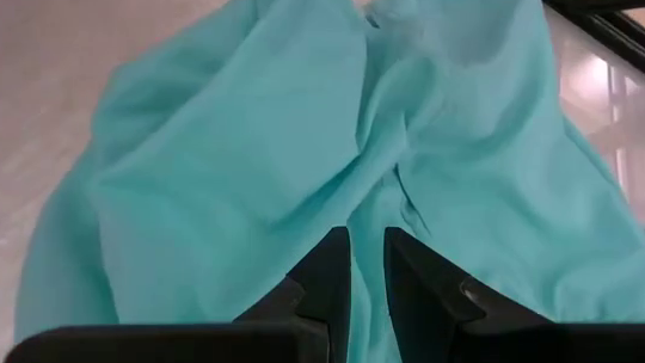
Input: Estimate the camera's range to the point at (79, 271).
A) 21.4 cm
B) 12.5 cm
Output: A
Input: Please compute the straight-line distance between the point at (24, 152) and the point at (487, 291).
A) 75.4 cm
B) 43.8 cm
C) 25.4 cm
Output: C
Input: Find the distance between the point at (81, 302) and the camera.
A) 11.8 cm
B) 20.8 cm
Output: B
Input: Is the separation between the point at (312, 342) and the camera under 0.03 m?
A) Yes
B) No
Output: B
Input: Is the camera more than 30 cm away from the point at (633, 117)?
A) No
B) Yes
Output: B
